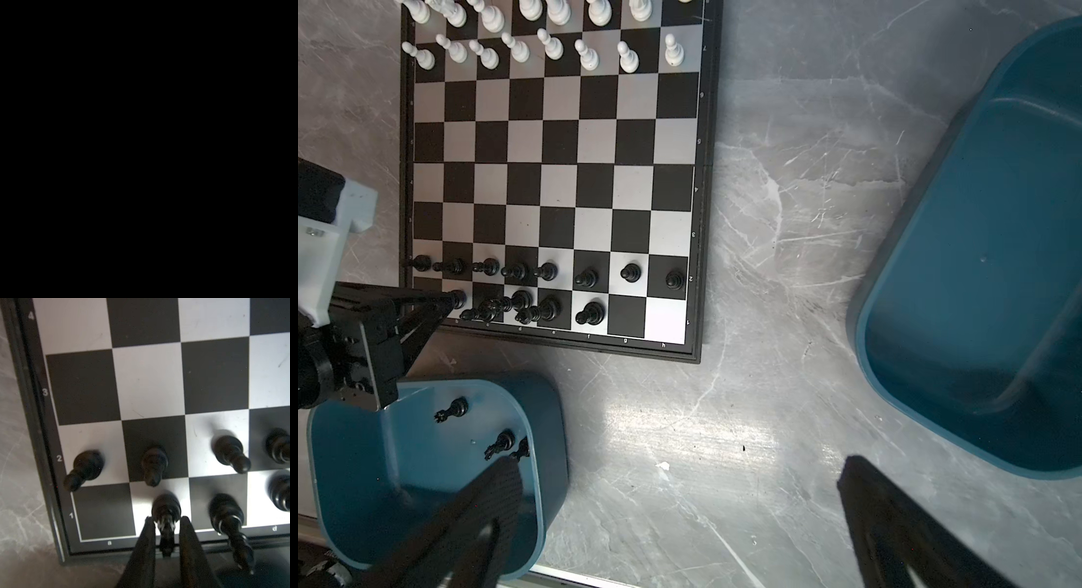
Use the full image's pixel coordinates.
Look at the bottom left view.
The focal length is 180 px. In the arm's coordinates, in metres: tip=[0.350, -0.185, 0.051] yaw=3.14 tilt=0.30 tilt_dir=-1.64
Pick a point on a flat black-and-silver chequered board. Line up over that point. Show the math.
Flat black-and-silver chequered board: pixel (148, 377)
Where the gripper would land: (166, 528)
Error right in the picture ≈ -0.008 m
Error up in the picture ≈ 0.072 m
Picture right, in the arm's axes = (cos(yaw), sin(yaw)) = (cos(3.14), sin(3.14)) = (-1.000, 0.002)
Picture up, in the arm's axes = (-sin(yaw), cos(yaw)) = (-0.002, -1.000)
Move = error right × picture right + error up × picture up = -0.008 × (-1.000, 0.002) + 0.072 × (-0.002, -1.000) = (0.008, -0.072) m
New position = tip + move = (0.350, -0.185) + (0.008, -0.072) = (0.358, -0.257) m
Length of the move = √(0.008² + (-0.072)²) = 0.072 m
Lined up already (within 0.02 m)? 0.072 ≥ 0.02, so no
